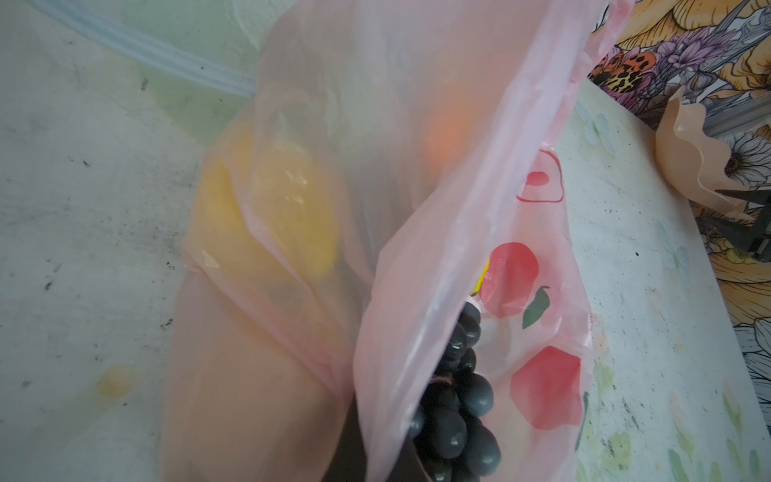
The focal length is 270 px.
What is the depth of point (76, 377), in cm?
11.2
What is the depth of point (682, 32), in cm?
42.9
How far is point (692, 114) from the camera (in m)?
0.54
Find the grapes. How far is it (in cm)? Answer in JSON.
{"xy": [455, 417], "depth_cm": 12.3}
